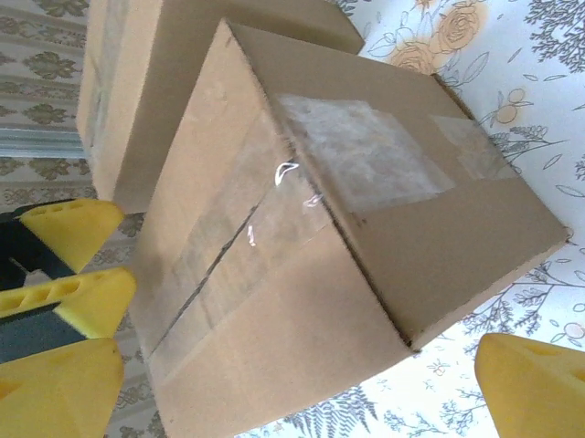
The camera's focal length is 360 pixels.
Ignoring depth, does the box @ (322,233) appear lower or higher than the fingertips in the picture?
Higher

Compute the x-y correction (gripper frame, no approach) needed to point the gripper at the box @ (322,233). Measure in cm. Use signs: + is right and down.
0.7, -2.5

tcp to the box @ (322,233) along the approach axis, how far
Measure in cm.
2.2

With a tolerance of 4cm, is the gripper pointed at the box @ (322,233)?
Yes

